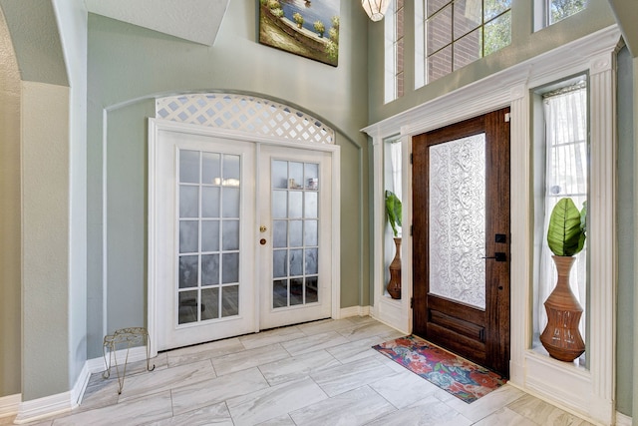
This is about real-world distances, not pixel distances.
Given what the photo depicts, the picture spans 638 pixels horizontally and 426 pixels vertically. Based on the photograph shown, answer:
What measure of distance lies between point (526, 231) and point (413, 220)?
114 centimetres

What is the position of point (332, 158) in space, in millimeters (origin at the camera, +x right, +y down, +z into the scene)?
(169, -687, 3680)

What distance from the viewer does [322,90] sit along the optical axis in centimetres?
352

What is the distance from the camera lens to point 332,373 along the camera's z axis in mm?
2430

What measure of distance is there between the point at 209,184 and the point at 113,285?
1.24m

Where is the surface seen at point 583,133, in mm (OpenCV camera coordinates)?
(1849, -557, 2053)

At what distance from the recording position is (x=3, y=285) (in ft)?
6.39

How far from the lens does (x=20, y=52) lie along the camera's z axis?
1774mm

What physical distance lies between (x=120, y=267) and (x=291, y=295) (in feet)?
5.77

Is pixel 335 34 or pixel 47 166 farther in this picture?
pixel 335 34

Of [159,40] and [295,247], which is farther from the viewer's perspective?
[295,247]

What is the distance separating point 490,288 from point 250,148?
2675 mm

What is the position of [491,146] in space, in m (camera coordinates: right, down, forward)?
(1.45, -0.56, 2.46)

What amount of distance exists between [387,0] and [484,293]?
8.16 feet

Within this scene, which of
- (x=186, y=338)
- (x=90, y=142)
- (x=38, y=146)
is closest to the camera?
(x=38, y=146)

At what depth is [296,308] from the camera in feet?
11.5

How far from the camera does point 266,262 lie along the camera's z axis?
3.33m

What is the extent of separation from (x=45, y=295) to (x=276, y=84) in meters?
2.70

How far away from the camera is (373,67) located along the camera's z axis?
377cm

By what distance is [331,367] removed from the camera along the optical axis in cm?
252

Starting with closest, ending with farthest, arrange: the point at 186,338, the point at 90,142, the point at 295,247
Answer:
the point at 90,142
the point at 186,338
the point at 295,247

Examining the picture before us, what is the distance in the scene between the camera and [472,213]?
104 inches

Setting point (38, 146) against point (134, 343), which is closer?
point (38, 146)
